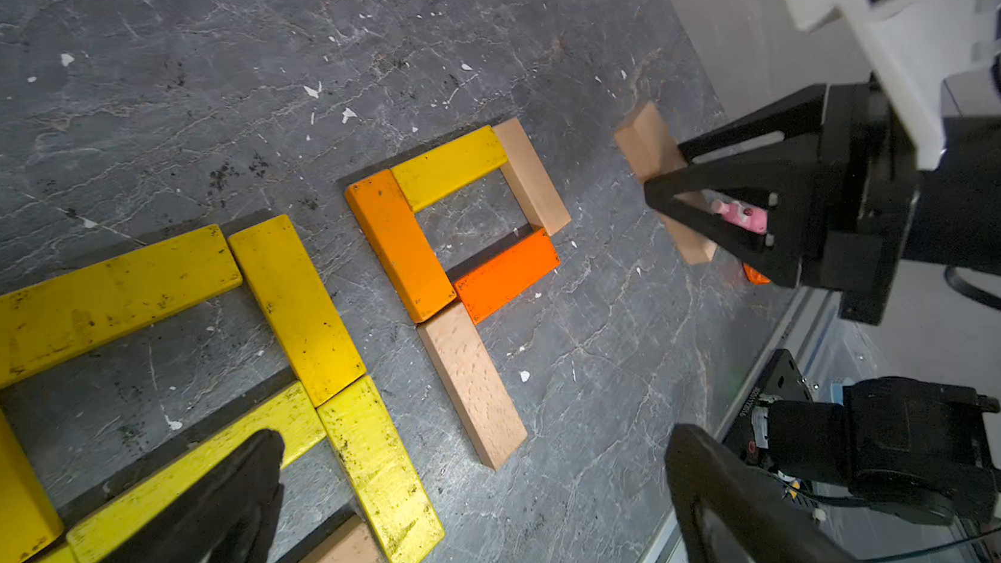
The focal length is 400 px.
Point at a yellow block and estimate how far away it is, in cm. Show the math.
Location: (20, 332)
Edges: (82, 269), (109, 341)
Apparent size = √((109 - 82)² + (341 - 269)²) = 77 px
Real size ≈ 3.1 cm
Depth = focal length · real size / apparent size = 400 · 3.1 / 77 = 16.1 cm
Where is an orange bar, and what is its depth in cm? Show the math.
Location: (504, 277)
Edges: (496, 256), (520, 293)
Apparent size = √((520 - 496)² + (293 - 256)²) = 44 px
Real size ≈ 2.9 cm
Depth = focal length · real size / apparent size = 400 · 2.9 / 44 = 26.4 cm
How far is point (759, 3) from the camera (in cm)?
53.2
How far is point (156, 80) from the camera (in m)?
0.211
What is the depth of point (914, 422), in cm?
28.6
